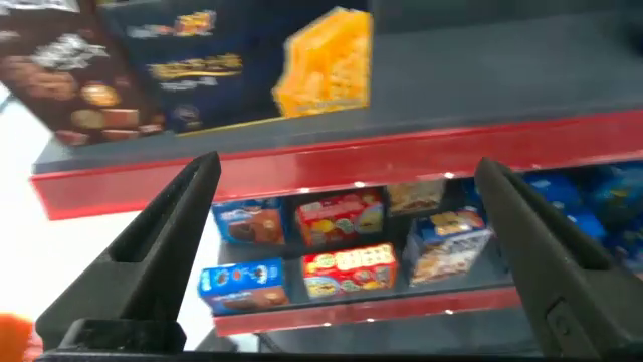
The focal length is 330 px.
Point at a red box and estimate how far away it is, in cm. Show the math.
Location: (352, 270)
Opposite edges: (305, 278), (397, 263)
Apparent span = √((397 − 305)² + (278 − 263)²) = 93 px
Real span ≈ 15.0 cm
Depth = focal length × real span / apparent span = 330 × 15.0 / 93 = 53.2 cm
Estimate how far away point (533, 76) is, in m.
0.276
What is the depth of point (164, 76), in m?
0.228
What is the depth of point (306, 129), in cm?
26.0
